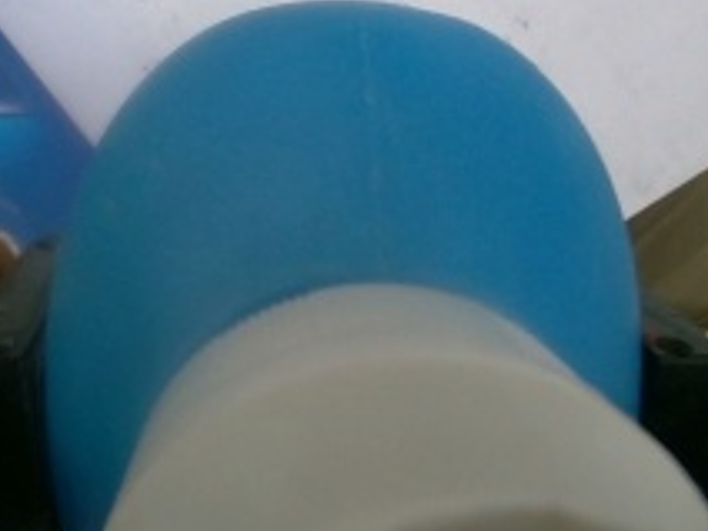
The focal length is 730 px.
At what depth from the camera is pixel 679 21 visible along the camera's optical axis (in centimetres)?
40.0

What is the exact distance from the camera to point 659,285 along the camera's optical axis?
21.91 inches

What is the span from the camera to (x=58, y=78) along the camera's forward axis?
0.379m

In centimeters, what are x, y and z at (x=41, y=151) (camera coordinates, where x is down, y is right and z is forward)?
(-5.3, -14.5, 31.8)

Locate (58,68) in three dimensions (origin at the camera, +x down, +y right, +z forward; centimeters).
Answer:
(-10.9, -16.4, 37.7)

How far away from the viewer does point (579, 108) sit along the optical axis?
1.338 feet

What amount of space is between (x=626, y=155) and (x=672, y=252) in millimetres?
155

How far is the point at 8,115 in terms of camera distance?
0.309 meters

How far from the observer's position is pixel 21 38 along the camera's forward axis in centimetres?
37.2

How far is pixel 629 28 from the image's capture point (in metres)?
0.399

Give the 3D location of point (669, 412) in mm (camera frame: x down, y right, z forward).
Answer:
(17, 37, 95)

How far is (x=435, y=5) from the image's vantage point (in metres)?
0.387

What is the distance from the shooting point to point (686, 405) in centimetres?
9.5
